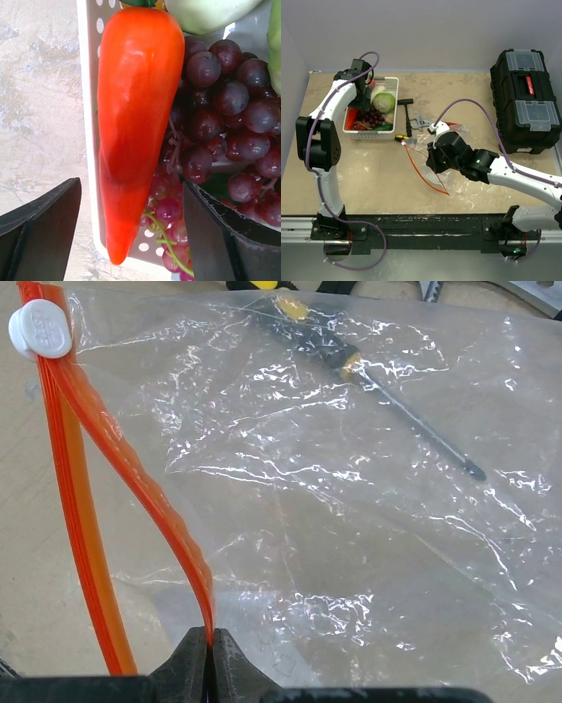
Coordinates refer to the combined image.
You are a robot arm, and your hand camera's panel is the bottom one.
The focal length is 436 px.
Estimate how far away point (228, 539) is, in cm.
28.4
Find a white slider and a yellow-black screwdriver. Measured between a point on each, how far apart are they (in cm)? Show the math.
White slider: pixel (41, 331), depth ≈ 11.4 cm
Yellow-black screwdriver: pixel (372, 385), depth ≈ 26.9 cm
Difference across the image ≈ 14.8 cm
Depth difference = 26.9 - 11.4 = 15.5 cm
Total distance = sqrt(difference across the image^2 + depth difference^2) = sqrt(14.8^2 + 15.5^2) = 21.4 cm
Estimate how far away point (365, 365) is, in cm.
27.1
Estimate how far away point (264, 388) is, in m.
0.287
